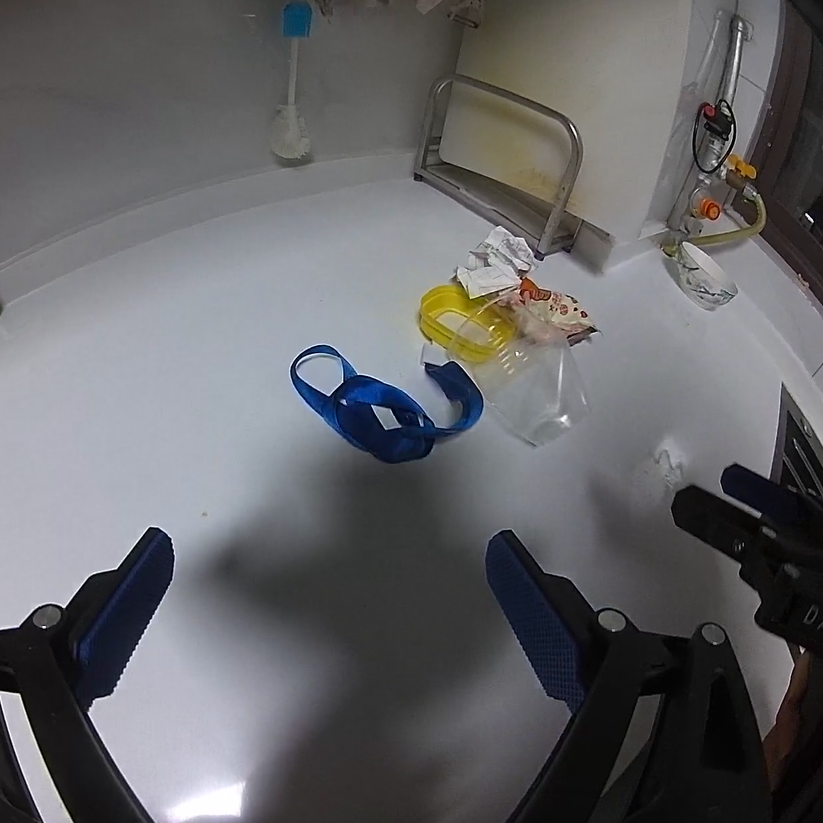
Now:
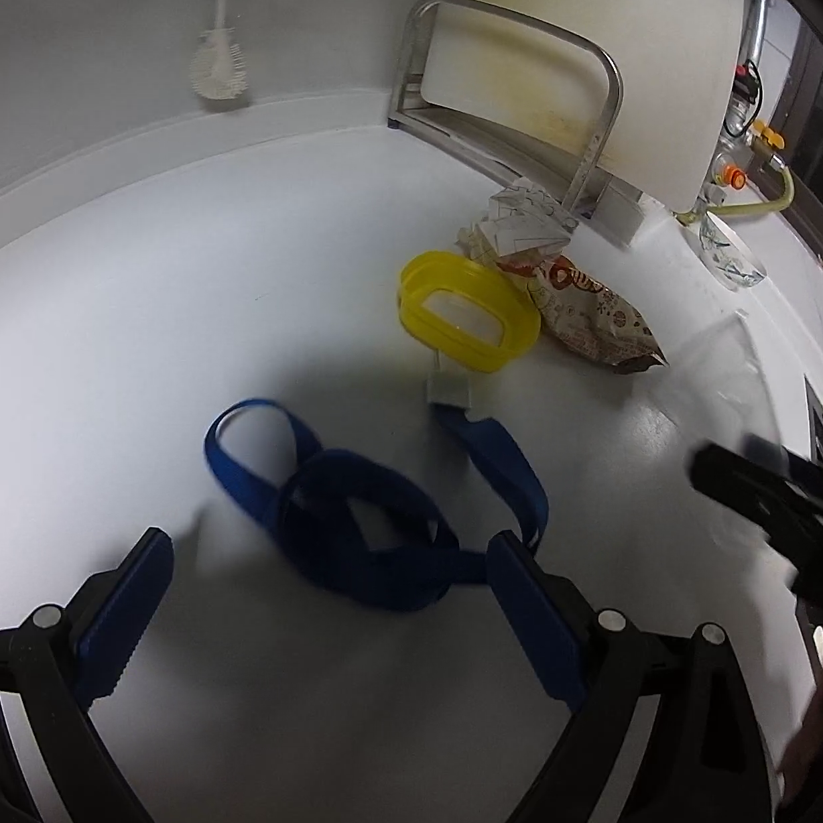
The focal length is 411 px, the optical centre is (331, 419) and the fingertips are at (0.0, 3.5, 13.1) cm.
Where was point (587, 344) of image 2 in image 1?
[546, 335]
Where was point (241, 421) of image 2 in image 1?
[310, 362]
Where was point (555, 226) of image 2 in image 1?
[518, 267]
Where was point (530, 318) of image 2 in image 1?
[507, 328]
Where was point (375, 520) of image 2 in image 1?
[387, 415]
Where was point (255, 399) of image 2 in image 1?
[318, 348]
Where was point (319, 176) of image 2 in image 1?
[361, 221]
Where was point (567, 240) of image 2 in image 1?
[527, 271]
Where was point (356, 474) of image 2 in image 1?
[376, 389]
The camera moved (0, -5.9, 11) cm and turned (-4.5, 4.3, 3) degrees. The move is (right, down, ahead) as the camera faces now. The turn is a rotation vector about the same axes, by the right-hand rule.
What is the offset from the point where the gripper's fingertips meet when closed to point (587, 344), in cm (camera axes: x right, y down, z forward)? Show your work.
Match in image 1: (546, 335)
Lens distortion: too large to triangulate
Depth ≈ 19.4 cm
Right of the camera ≈ 14.3 cm
Down from the camera ≈ -4.2 cm
Offset = (right, down, depth) - fingertips = (14.3, -4.2, 19.4) - (0.0, 3.5, 13.1) = (14.3, -7.7, 6.3) cm
Between the fingers? no
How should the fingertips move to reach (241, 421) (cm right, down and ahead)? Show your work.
Match in image 1: (310, 362)
Lens distortion: small
Without the rotation = (310, 362) rotated by (4.5, -4.3, -3) degrees = (274, 330)
Parallax in y = 330 - 421 = -91 px
Pixels from centre = 330 - 419 = -89 px
Depth = (focal length * move down - pixels from centre * move ahead) / parallax = (411 * (-5.9) - (-89) * 11) / (-91) = (-2424.9 - (-979)) / (-91) = -1445.9 / (-91) = 15.9 cm
Right of the camera = (x - centre x) * depth / focal length = (241 - 331) * 15.9 / 411 = -3.5 cm
Down from the camera = (y - centre y) * depth / focal length = (421 - 419) * 15.9 / 411 = 0.1 cm
Offset = (right, down, depth) - fingertips = (-3.5, 0.1, 15.9) - (0.0, 3.5, 13.1) = (-3.5, -3.4, 2.8) cm
Between the fingers? no
